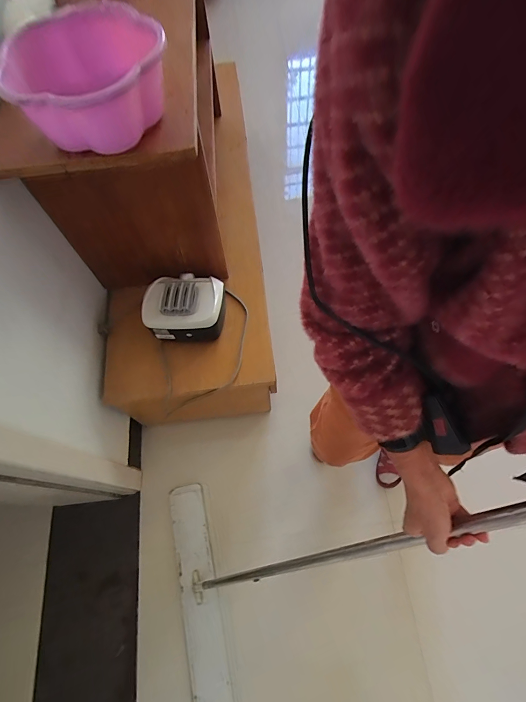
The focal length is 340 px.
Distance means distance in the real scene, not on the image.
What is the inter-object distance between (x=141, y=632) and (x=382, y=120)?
118.4cm

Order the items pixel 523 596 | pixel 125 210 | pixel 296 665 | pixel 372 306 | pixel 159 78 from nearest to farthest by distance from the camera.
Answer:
pixel 372 306, pixel 159 78, pixel 125 210, pixel 296 665, pixel 523 596

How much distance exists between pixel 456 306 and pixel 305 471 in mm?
987

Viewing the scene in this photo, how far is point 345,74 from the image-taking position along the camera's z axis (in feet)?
0.525

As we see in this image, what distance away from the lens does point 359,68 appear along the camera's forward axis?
6.06 inches

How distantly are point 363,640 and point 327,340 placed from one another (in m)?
1.158

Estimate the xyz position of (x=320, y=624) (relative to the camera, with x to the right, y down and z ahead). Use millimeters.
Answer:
(185, 879, 967)

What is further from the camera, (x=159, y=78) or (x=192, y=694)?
(x=192, y=694)

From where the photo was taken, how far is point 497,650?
3.130 feet

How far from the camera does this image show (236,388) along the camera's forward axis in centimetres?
94.2

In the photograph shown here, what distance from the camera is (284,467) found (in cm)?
112.1

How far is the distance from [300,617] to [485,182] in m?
1.237

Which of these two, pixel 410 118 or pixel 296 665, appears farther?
pixel 296 665

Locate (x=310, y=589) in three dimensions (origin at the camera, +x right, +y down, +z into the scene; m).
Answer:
(0.155, 0.790, 1.009)

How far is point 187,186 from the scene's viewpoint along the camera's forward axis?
2.541ft

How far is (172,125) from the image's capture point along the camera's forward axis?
70.9 centimetres

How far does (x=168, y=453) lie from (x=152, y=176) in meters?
0.912

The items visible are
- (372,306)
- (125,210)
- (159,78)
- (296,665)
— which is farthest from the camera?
(296,665)

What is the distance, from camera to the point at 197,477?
1097 millimetres

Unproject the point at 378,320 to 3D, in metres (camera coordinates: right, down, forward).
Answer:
(0.100, -0.022, 0.298)

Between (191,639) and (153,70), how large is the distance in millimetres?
1299

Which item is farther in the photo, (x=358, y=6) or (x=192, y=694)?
(x=192, y=694)

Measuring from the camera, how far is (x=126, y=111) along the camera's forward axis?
591 mm
